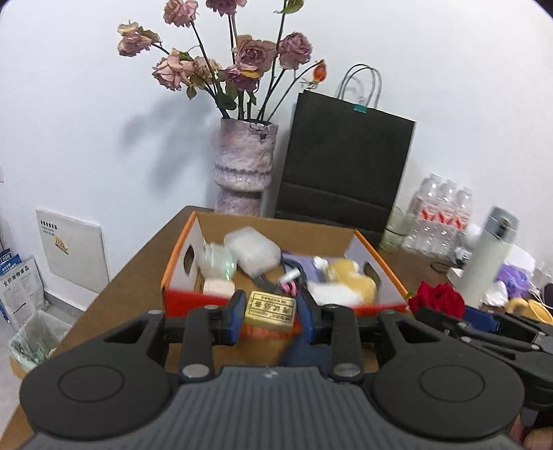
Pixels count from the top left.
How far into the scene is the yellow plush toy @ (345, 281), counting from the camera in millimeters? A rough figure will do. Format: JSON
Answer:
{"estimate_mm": 372}
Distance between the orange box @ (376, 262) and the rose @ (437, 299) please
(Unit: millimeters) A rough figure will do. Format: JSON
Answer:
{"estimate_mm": 242}
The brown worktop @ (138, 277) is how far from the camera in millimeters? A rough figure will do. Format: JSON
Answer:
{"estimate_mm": 368}
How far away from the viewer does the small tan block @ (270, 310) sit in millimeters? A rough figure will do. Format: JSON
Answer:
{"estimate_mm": 137}
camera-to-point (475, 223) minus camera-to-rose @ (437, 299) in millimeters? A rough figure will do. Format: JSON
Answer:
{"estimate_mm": 443}
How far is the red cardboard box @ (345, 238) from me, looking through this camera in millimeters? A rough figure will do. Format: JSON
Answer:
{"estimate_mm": 512}
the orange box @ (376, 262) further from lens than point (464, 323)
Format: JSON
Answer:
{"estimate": true}
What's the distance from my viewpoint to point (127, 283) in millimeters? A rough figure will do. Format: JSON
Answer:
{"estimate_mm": 348}
